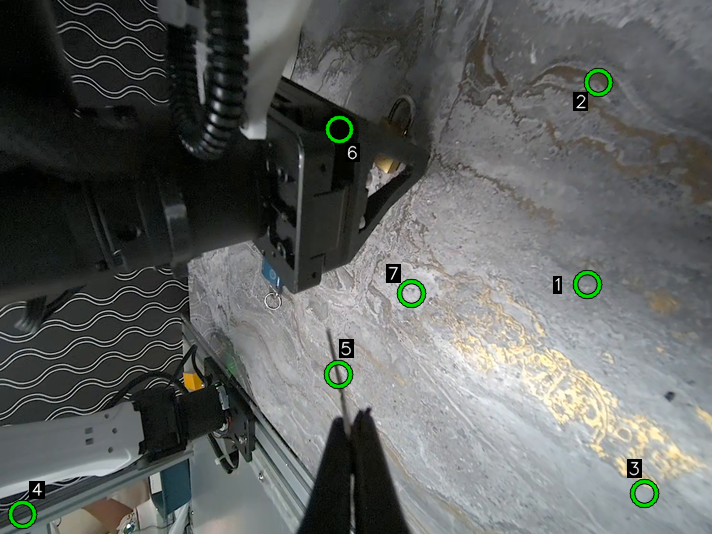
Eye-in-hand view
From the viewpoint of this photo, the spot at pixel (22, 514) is 61.5 centimetres away.
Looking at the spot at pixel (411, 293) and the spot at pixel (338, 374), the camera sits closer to the spot at pixel (411, 293).
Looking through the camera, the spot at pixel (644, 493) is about 13.1 centimetres away.
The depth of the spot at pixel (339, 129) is 12.7 centimetres.
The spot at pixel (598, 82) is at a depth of 12.4 centimetres.
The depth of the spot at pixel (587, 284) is 13.6 centimetres.
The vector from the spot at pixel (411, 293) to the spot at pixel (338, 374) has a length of 11.1 centimetres.
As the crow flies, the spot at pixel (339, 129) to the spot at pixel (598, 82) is 10.3 centimetres.
